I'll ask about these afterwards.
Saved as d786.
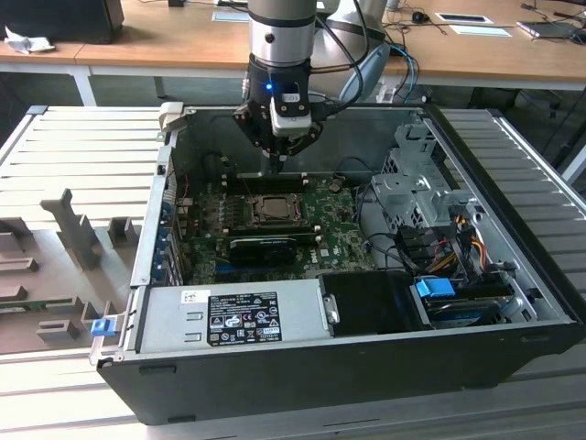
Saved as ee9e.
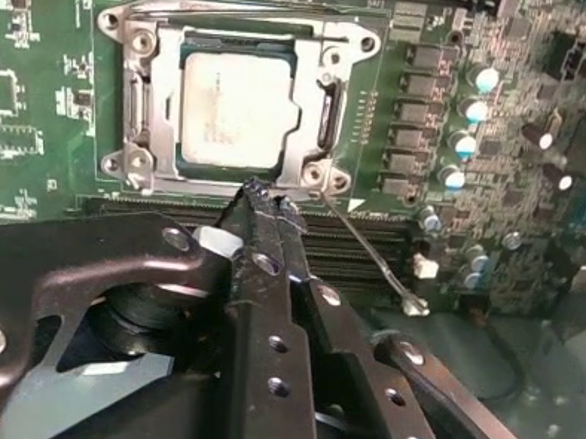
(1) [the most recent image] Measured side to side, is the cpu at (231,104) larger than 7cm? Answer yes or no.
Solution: No
